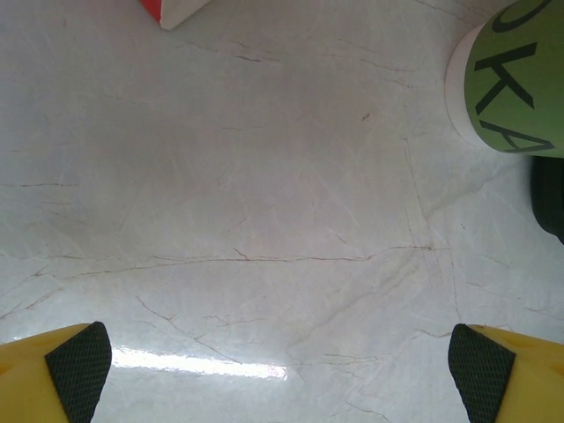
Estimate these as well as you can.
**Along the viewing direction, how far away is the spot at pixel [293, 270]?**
15.4 cm

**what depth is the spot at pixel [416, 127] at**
16.3 cm

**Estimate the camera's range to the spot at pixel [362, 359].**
17.5 cm

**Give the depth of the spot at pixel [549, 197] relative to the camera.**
17.7 cm

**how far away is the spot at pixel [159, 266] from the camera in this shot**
13.5 cm

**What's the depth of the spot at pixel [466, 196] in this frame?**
18.0 cm

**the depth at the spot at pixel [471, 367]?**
8.5 cm

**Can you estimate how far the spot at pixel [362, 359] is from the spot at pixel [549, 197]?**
12.8 cm

